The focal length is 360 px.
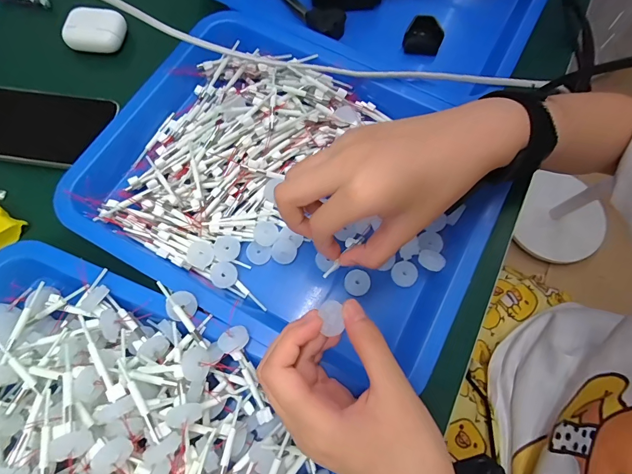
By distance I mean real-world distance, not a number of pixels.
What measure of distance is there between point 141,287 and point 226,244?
72 mm

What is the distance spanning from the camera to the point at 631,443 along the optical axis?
0.266 metres

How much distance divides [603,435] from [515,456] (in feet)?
0.427

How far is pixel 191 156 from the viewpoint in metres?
0.315

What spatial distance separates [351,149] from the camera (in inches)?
8.26

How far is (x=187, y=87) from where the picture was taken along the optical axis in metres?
0.351

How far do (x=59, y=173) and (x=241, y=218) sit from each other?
0.187 metres

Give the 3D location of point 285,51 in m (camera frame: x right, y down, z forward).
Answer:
(-0.031, -0.182, 0.350)

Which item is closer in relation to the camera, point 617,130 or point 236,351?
point 236,351

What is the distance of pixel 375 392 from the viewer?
0.199 metres

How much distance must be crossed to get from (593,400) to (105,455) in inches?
15.25

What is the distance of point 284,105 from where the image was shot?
0.332 m

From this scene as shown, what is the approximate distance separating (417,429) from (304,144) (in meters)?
0.240

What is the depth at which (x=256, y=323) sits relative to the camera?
262 millimetres

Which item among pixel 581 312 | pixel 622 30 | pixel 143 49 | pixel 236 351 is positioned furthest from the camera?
pixel 622 30

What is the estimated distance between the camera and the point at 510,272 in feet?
1.897

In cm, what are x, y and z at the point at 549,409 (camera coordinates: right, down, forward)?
(25.4, 18.9, 39.5)

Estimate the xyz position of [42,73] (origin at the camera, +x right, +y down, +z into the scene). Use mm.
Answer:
(-307, -183, 397)

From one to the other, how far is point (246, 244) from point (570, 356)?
0.386m

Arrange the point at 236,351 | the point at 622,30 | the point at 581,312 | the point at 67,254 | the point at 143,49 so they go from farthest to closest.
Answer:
the point at 622,30 → the point at 581,312 → the point at 143,49 → the point at 67,254 → the point at 236,351

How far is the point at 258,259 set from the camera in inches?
11.90

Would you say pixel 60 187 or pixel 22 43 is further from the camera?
pixel 22 43

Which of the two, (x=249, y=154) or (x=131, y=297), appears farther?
(x=249, y=154)
